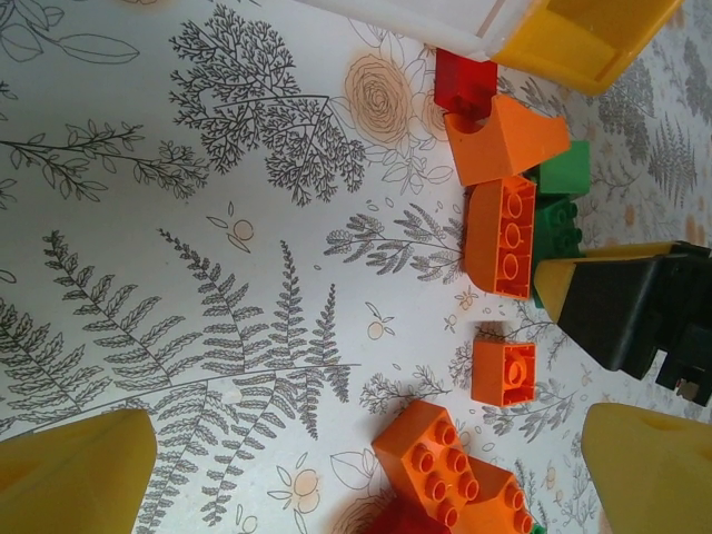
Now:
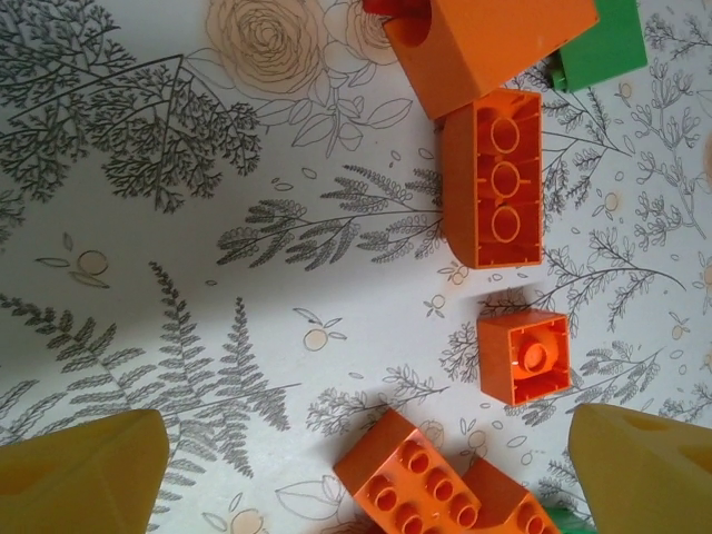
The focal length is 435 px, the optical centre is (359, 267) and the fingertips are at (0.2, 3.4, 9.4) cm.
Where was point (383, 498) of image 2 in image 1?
[424, 461]
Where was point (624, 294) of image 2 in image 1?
[557, 343]
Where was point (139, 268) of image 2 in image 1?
[273, 243]
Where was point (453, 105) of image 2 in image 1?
[485, 178]
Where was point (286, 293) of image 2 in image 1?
[363, 288]
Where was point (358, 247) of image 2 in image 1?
[411, 265]
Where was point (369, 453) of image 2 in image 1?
[408, 427]
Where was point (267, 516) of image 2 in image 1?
[321, 478]
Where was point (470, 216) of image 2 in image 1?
[493, 256]
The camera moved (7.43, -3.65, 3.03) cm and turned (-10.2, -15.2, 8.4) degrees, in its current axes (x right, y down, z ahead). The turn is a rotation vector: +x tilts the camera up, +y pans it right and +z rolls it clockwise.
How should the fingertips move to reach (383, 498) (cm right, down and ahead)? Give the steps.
In image 1: (424, 461)
Lens distortion: small
Corrected for the turn = (424, 461) rotated by (10.2, 15.2, -8.4) degrees = (565, 366)
Disparity in x = 565 − 383 = 182 px
Pixels from centre = 565 − 359 = 206 px
Depth = (focal length × move right − pixels from centre × move ahead) ÷ disparity = (435 × 7.43 − 206 × 3.03) ÷ 182 = (3232.05 − 624.18) ÷ 182 = 2607.87 ÷ 182 = 14.3 cm
Right of the camera = (x − centre x) × depth ÷ focal length = (383 − 359) × 14.3 ÷ 435 = 0.8 cm
Down from the camera = (y − centre y) × depth ÷ focal length = (498 − 267) × 14.3 ÷ 435 = 7.6 cm
From the fingertips = (right, down, depth) − fingertips = (0.8, 7.6, 14.3) − (0.2, 3.4, 9.4) = (0.6, 4.2, 4.9) cm
Would the fingertips close on that exact spot? no
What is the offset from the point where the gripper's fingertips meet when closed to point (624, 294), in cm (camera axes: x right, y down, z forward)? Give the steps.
In image 1: (557, 343)
Lens distortion: small
Corrected for the turn = (557, 343) rotated by (10.2, 15.2, -8.4) degrees = (722, 227)
Disparity in x = 722 − 624 = 98 px
Pixels from centre = 722 − 359 = 363 px
Depth = (focal length × move right − pixels from centre × move ahead) ÷ disparity = (435 × 7.43 − 363 × 3.03) ÷ 98 = (3232.05 − 1099.89) ÷ 98 = 2132.16 ÷ 98 = 21.8 cm
Right of the camera ≈ 13.5 cm
Down from the camera ≈ 1.3 cm
From the fingertips = (right, down, depth) − fingertips = (13.5, 1.3, 21.8) − (0.2, 3.4, 9.4) = (13.3, -2.1, 12.4) cm
Would the fingertips close on that exact spot? no
